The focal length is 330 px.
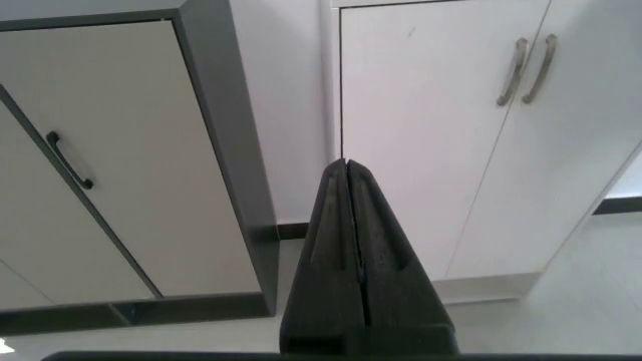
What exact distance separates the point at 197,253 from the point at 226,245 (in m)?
0.05

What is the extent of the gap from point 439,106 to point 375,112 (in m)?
0.07

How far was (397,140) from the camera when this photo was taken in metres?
0.37

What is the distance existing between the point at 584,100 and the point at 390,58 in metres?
0.22

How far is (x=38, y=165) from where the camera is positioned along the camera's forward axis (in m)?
0.38

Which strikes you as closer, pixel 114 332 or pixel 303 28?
pixel 303 28

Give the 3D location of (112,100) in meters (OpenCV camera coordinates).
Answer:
(-0.209, -0.085, 0.330)

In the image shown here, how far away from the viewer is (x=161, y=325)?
0.67m

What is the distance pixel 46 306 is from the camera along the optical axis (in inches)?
23.49

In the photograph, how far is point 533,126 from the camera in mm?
367

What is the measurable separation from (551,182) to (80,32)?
550mm

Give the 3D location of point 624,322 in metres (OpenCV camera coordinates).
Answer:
(0.589, 0.267, 0.630)

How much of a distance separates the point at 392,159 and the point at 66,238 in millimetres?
469

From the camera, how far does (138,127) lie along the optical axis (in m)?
0.35

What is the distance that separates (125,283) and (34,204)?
0.20m

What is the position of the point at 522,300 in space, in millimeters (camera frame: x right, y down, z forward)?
(416, 238, 669)

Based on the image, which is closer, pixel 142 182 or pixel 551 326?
pixel 142 182

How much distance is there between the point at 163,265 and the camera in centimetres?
52.2

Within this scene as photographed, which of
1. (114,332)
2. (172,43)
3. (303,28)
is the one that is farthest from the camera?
(114,332)

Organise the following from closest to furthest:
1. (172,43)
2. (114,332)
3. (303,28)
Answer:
(172,43) < (303,28) < (114,332)

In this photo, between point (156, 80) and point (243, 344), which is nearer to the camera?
point (156, 80)

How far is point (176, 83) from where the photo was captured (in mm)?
321

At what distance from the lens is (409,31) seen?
11.47 inches
